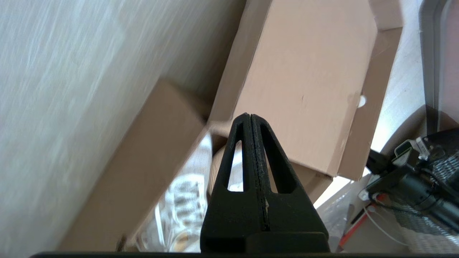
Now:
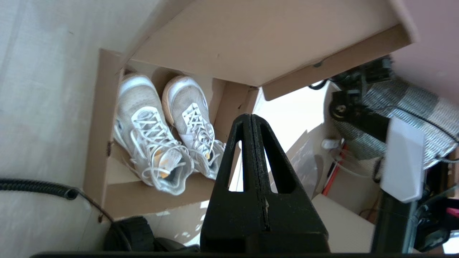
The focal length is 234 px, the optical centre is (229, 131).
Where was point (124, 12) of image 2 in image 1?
out of view
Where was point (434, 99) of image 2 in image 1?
out of view
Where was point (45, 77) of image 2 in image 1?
out of view
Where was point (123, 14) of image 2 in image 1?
out of view
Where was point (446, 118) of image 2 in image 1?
out of view
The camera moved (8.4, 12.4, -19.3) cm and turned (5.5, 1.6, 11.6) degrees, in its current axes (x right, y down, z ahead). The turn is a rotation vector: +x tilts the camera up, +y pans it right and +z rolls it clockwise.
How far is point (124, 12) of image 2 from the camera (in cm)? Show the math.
Same point in image 1: out of view, so can't triangulate
Estimated depth ~ 43.0 cm
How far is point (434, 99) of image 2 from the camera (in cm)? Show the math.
Same point in image 1: out of view, so can't triangulate
Estimated depth ~ 81.3 cm
